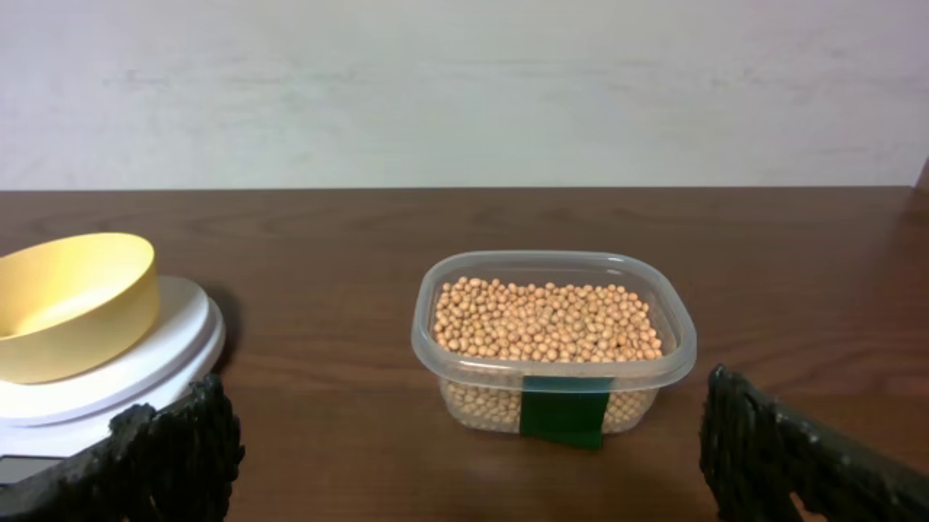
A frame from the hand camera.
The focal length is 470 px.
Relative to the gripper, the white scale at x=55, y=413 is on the left.
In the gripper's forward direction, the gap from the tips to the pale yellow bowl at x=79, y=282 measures 22.3 centimeters.
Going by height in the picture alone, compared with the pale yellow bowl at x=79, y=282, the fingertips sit lower.
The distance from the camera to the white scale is 26.4 centimeters.
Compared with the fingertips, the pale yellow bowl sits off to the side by 27.5 centimeters left.
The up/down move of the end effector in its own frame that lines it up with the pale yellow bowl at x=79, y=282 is 8.3 centimeters down.
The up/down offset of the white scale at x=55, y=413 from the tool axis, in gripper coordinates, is 11.9 centimeters down.
